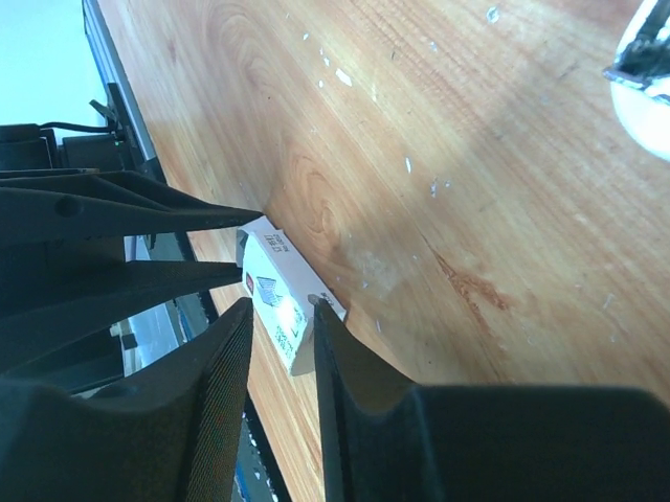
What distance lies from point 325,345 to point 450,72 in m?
0.068

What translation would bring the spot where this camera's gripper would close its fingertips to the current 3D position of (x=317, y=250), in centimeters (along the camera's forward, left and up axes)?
(2.4, -1.1, 1.9)

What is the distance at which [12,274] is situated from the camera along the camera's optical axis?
6.18 inches

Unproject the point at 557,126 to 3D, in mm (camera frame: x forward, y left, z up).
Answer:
(86, -41, 23)

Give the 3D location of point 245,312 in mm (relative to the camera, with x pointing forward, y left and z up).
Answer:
(128, 26, -18)

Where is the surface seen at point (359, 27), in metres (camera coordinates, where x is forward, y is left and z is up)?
(0.127, -0.007, 0.063)

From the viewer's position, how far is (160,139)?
0.358m

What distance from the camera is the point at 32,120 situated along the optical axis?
2.265ft

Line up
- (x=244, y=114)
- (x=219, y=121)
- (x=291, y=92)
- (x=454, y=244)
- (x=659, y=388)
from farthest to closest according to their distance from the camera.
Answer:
1. (x=219, y=121)
2. (x=244, y=114)
3. (x=291, y=92)
4. (x=454, y=244)
5. (x=659, y=388)

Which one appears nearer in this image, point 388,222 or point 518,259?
point 518,259

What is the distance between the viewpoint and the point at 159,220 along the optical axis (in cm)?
17.5

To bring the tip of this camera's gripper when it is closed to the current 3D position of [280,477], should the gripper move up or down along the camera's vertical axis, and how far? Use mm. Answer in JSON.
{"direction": "down", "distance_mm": 117}

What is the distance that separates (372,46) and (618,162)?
0.072 m

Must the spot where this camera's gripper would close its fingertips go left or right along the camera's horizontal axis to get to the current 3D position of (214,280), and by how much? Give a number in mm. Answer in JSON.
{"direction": "left", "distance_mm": 38}

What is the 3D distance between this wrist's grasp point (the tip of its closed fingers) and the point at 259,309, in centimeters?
4.1

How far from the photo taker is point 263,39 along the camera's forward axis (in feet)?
0.581

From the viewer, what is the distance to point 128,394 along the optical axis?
6.8 centimetres

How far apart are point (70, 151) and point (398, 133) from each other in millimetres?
410

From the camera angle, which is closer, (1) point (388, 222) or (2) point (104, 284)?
(1) point (388, 222)

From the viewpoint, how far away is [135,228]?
0.170m

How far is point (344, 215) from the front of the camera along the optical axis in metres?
0.152

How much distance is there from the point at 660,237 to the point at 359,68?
8.7 cm

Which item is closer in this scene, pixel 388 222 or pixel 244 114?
pixel 388 222

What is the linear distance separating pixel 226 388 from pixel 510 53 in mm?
90

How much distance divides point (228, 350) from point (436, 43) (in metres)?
0.085

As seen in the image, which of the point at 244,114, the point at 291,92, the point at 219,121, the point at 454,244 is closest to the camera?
the point at 454,244

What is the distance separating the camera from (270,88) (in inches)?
7.06
